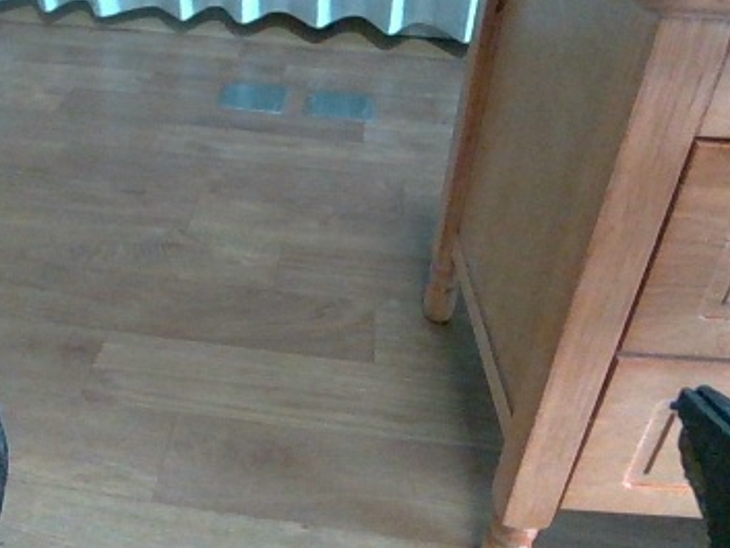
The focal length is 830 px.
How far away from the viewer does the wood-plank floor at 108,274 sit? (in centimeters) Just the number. 102.5
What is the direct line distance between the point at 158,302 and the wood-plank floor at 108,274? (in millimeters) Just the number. 94
